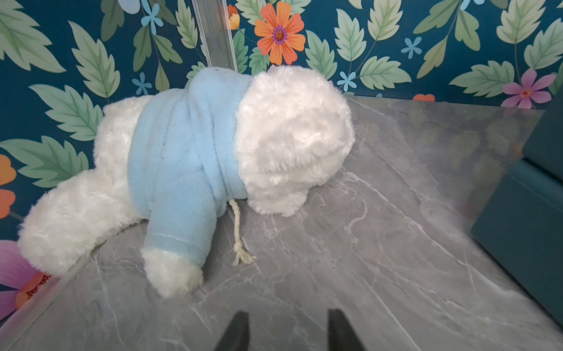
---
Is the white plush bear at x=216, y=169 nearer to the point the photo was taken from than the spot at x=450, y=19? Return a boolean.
true

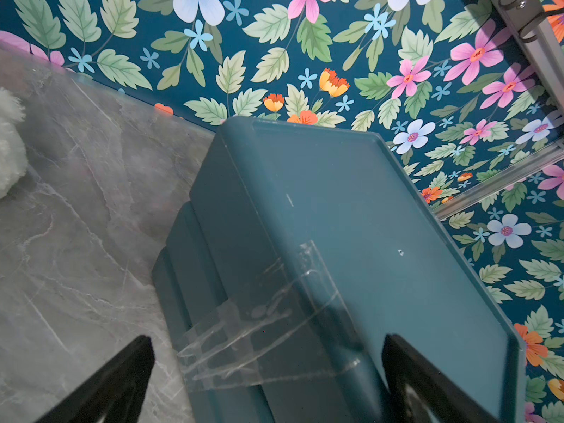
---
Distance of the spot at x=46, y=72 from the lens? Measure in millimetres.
318 mm from the camera.

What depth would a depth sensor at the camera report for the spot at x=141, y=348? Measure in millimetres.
Its depth is about 84 mm.

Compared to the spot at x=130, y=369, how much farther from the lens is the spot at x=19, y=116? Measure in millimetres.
by 135 mm

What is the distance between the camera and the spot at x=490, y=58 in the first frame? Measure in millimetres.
About 345 mm from the camera.

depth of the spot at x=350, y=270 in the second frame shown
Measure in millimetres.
Maybe 119 mm.

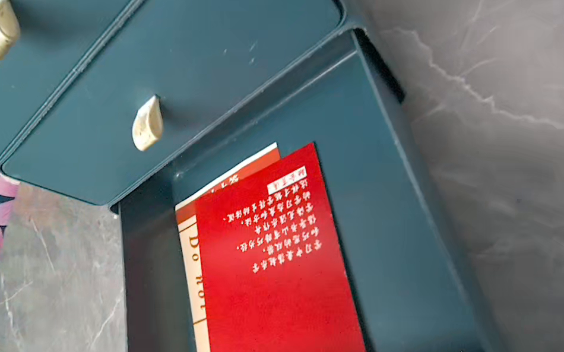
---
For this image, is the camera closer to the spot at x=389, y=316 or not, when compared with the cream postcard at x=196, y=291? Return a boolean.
true

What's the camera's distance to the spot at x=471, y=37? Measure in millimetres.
It's about 245 mm away.

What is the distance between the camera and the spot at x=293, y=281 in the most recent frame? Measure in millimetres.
245 mm from the camera.

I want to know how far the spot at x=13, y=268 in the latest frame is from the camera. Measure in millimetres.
It's about 493 mm away.

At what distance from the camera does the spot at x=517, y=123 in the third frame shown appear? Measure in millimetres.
Depth: 219 mm.

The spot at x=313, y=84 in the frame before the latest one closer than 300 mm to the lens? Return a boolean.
false

